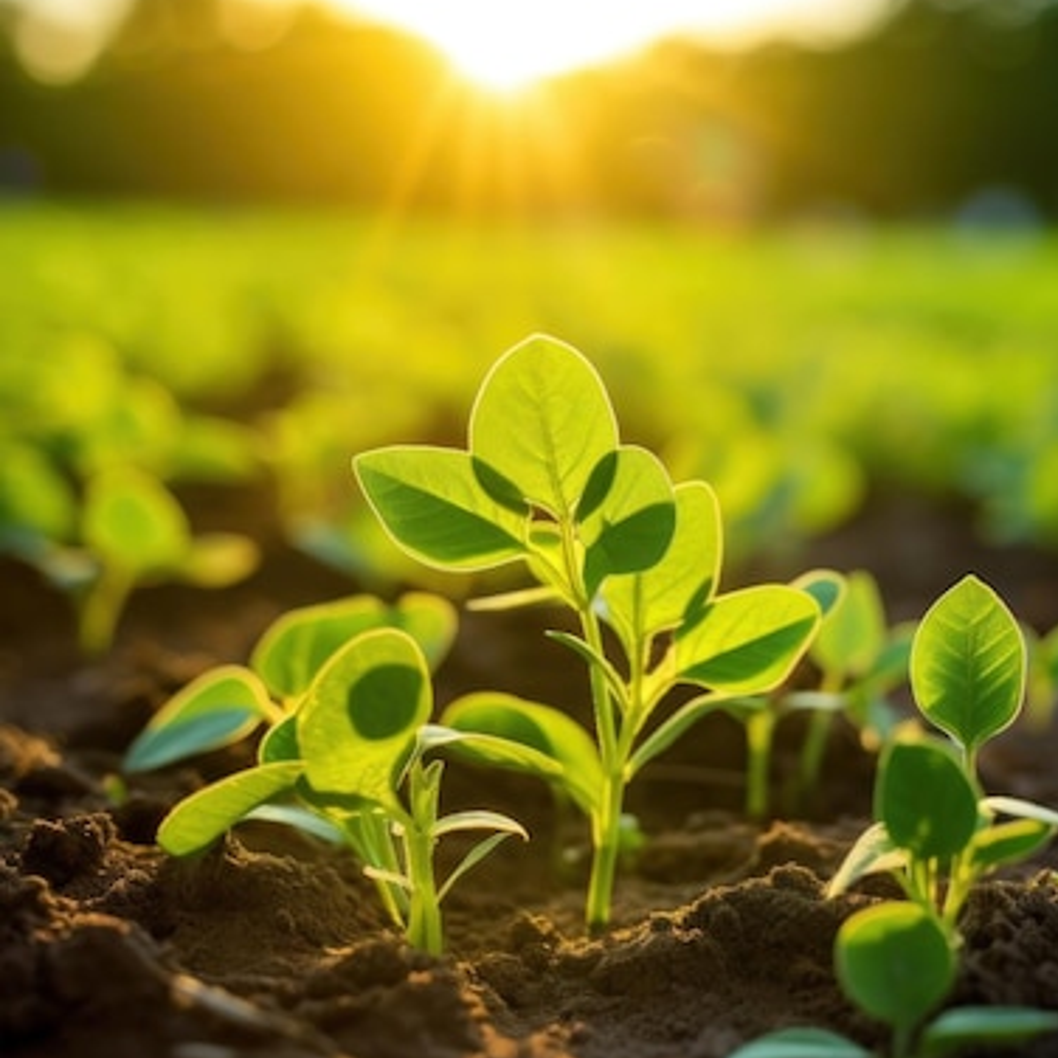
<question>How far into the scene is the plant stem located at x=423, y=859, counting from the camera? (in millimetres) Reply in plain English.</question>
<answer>The camera sees the plant stem located at x=423, y=859 at a depth of 526 mm.</answer>
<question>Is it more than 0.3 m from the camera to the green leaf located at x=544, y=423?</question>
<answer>Yes.</answer>
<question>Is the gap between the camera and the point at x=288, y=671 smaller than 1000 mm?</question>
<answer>Yes.</answer>
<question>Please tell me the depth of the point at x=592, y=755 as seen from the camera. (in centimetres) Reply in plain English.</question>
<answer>From the lens, the point at x=592, y=755 is about 55.9 cm away.</answer>
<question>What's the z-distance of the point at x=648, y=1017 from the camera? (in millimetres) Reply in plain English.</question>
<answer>The point at x=648, y=1017 has a depth from the camera of 524 mm.</answer>
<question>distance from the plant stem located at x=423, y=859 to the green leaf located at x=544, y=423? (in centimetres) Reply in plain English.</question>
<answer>In the real scene, the plant stem located at x=423, y=859 and the green leaf located at x=544, y=423 are separated by 9.3 cm, point to point.</answer>
